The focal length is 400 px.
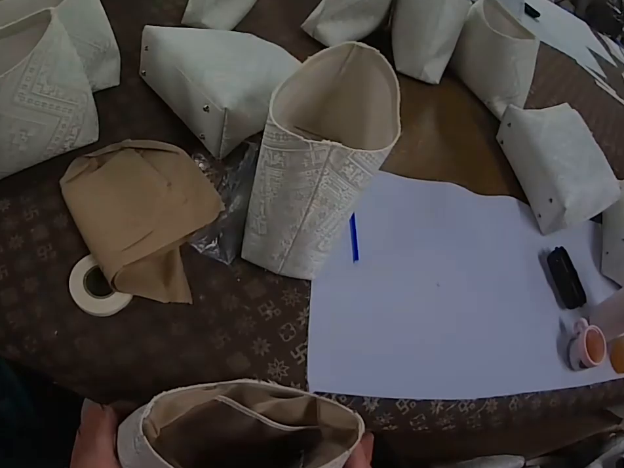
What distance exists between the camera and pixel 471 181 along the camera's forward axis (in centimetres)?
67.6

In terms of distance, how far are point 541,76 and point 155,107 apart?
3.539 ft

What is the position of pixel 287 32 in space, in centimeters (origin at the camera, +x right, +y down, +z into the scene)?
(-3.8, -40.2, 73.9)

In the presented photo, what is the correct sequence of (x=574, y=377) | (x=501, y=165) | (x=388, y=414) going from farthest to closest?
1. (x=501, y=165)
2. (x=574, y=377)
3. (x=388, y=414)

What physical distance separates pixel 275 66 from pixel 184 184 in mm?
230

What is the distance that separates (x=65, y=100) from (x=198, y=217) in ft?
0.727

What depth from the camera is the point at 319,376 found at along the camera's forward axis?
443 mm

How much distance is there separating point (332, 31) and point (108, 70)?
45.1 cm

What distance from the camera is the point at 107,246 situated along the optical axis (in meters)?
0.399

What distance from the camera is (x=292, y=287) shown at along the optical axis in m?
0.493

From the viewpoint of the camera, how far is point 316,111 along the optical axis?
56.7 cm

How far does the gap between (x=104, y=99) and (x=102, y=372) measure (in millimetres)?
427

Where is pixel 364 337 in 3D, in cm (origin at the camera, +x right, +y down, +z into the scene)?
(6.6, 12.5, 47.9)

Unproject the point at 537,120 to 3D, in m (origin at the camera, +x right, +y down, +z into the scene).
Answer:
(0.437, -0.195, 0.658)

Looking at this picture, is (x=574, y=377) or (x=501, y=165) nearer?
(x=574, y=377)

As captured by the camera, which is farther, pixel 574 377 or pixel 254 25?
pixel 254 25

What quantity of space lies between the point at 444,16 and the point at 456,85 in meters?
0.168

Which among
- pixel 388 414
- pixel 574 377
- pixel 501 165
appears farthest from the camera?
pixel 501 165

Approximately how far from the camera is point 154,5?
0.703 m

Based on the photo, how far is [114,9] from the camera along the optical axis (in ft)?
2.222

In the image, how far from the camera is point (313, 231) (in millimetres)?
410

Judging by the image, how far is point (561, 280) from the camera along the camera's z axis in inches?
24.03
